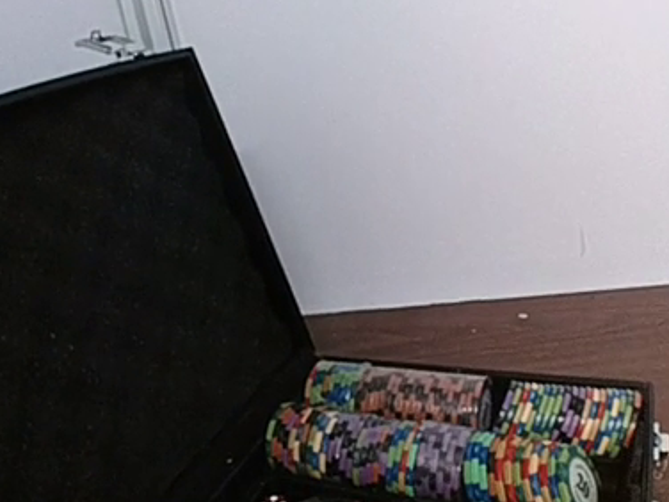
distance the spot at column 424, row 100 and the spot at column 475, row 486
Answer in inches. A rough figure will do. I'd say 12 in.
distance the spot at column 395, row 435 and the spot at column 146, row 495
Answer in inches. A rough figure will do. I'd say 5 in.
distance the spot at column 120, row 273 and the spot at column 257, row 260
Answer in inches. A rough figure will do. I'd say 4 in.
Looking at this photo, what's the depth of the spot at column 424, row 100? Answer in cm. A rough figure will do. About 45 cm.
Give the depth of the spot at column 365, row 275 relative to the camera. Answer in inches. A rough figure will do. I'd say 20 in.
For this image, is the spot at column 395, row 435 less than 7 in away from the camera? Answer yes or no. no
